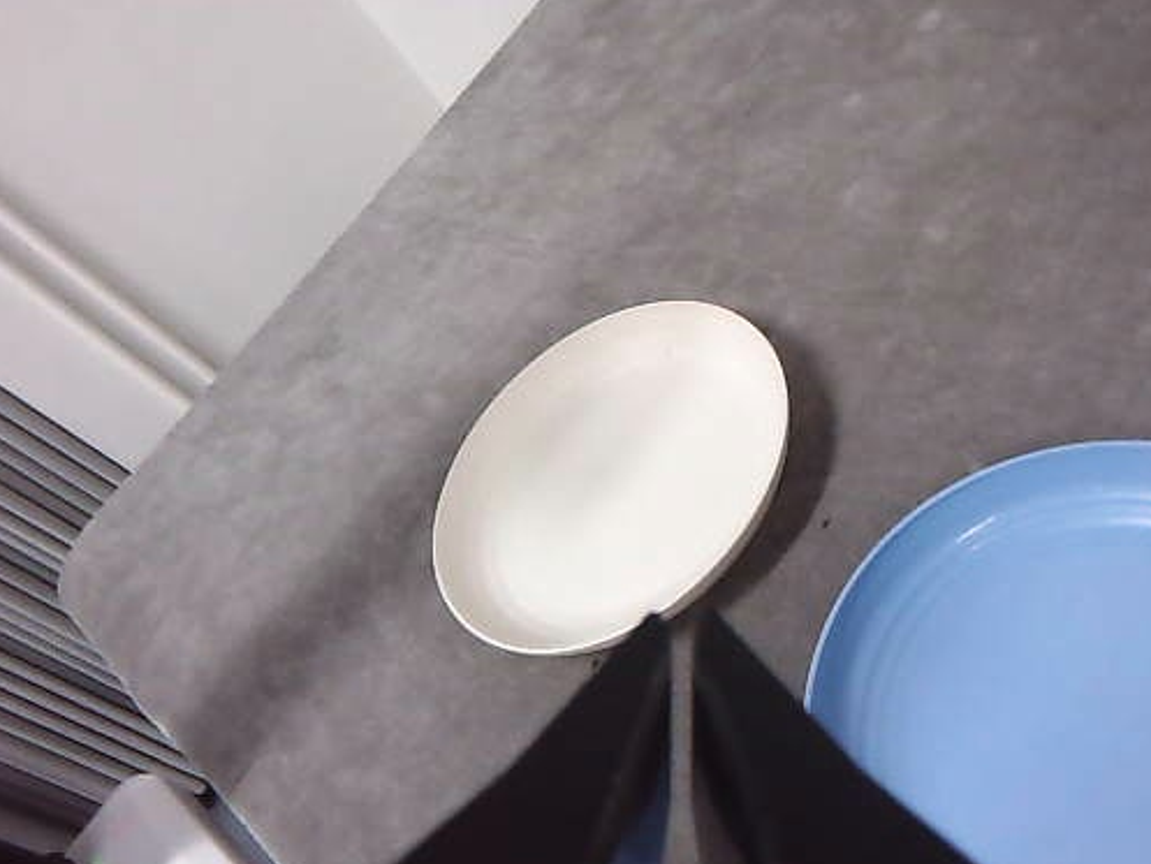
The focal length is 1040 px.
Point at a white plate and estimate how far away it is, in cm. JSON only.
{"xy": [607, 485], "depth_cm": 52.3}
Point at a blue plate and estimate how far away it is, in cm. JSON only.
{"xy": [1112, 659], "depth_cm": 35.7}
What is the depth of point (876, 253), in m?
0.531
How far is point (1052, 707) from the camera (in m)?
0.355
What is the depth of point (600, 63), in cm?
79.4
